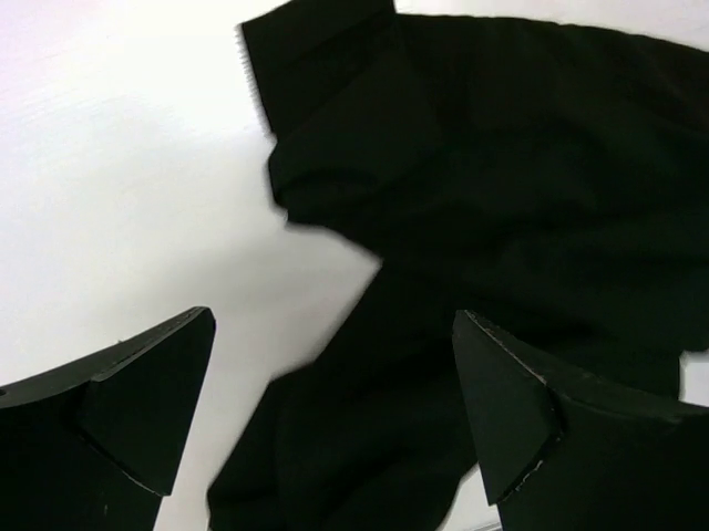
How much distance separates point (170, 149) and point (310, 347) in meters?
0.18

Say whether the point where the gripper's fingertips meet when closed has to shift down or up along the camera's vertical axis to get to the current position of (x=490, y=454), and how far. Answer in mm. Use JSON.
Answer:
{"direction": "down", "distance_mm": 31}

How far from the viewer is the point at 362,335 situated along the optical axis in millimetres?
336

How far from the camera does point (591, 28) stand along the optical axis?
0.943 ft

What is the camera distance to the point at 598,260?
1.003 feet

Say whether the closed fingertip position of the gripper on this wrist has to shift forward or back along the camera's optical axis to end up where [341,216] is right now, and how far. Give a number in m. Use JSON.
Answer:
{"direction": "forward", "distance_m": 0.156}

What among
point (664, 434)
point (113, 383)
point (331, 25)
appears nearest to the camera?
point (664, 434)

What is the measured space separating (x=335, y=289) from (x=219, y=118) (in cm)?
14.5

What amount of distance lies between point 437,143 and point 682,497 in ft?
0.88

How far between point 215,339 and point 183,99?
0.570 ft

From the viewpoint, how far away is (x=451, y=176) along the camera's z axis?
11.93 inches

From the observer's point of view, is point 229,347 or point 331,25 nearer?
point 331,25

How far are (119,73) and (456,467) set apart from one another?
0.38 meters

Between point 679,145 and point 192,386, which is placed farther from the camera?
point 679,145

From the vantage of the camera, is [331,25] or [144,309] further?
[144,309]

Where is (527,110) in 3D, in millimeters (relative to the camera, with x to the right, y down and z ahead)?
(123, -108, 292)

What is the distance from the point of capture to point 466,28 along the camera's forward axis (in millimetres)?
278

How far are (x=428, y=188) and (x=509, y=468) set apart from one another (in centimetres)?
23.1

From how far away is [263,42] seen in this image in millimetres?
272

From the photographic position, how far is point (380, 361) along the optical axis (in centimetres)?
34.0

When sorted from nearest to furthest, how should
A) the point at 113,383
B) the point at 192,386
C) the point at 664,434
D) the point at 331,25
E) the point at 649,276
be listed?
the point at 664,434, the point at 113,383, the point at 192,386, the point at 331,25, the point at 649,276

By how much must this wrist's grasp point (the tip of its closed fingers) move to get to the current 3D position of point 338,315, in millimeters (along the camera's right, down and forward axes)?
(-1, 19, 191)

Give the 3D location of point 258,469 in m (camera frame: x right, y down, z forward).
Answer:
(-0.074, 0.169, 0.365)

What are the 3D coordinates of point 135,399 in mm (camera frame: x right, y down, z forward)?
(-48, 30, 99)

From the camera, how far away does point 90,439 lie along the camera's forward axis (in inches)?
3.21

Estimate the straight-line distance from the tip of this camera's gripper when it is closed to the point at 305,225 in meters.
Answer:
0.17

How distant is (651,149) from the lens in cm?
30.0
